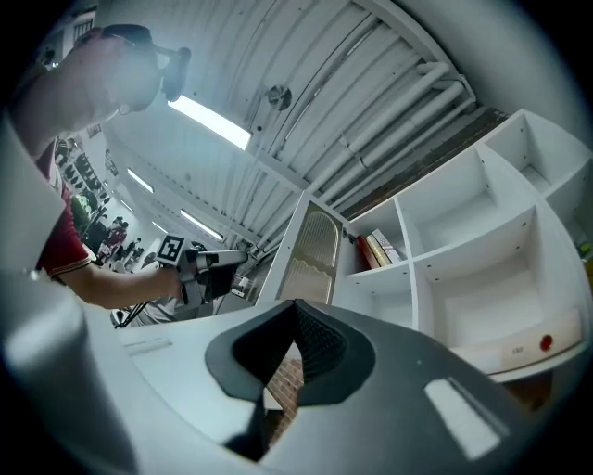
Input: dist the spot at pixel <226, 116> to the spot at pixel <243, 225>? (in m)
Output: Around 2.34 m
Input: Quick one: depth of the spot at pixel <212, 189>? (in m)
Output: Around 2.38 m
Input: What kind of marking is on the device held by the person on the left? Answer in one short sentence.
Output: It has a square black-and-white marker, like a printed tracking code.
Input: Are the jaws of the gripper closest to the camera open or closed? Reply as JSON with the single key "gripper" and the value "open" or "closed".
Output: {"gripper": "open"}
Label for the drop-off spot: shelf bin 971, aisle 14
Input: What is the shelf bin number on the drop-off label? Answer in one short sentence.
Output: The shelf bin number is 971.
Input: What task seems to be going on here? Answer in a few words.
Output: Using hand-held grippers at a shelf cabinet
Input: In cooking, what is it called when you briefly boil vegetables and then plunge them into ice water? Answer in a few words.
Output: Blanching
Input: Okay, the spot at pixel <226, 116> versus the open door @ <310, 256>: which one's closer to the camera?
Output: The open door @ <310, 256>
